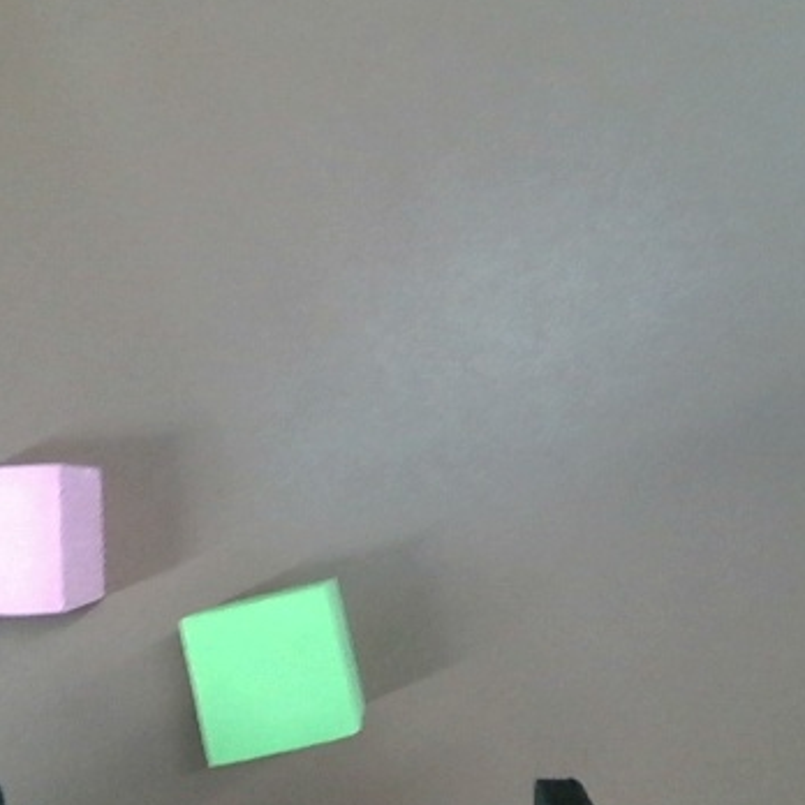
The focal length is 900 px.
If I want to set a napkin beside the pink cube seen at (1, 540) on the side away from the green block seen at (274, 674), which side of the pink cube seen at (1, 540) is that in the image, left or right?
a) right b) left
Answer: b)
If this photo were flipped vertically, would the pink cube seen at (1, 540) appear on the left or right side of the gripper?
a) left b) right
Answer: a)
